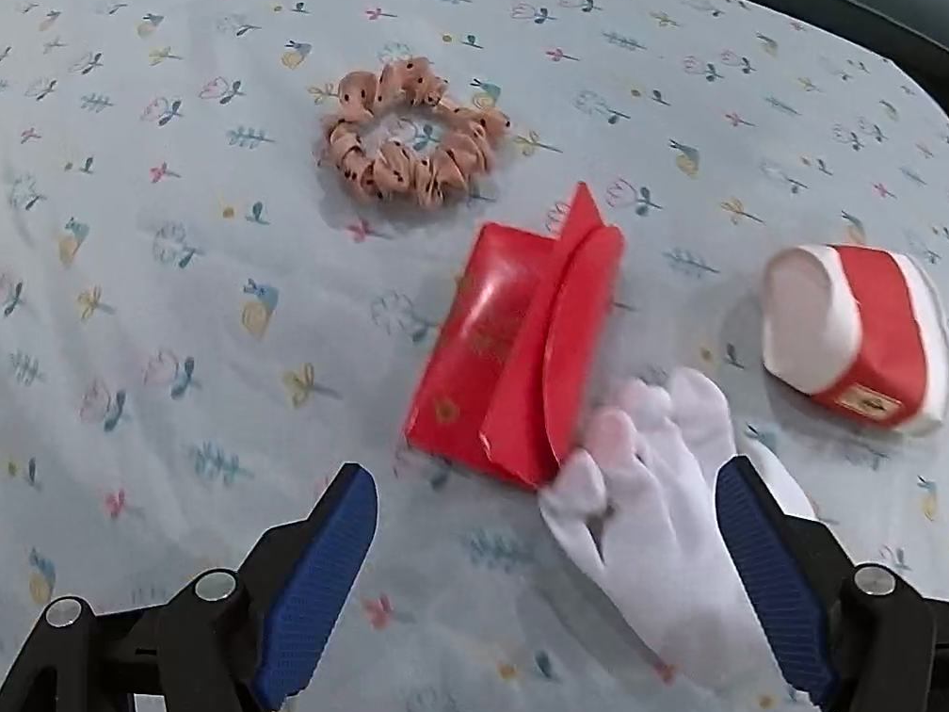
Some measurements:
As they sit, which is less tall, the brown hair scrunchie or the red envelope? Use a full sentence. Of the brown hair scrunchie and the red envelope, the brown hair scrunchie is less tall.
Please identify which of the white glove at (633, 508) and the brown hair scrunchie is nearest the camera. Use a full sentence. Looking at the white glove at (633, 508) and the brown hair scrunchie, what sits nearer the lens is the white glove.
